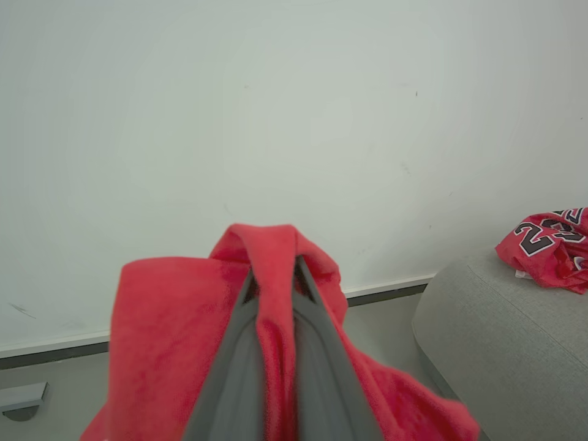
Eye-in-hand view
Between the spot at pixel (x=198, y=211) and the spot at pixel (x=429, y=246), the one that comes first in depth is the spot at pixel (x=198, y=211).
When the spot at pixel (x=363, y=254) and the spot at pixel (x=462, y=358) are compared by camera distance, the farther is the spot at pixel (x=363, y=254).
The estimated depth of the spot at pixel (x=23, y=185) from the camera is 19.3 inches.
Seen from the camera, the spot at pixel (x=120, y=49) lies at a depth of 17.8 inches.
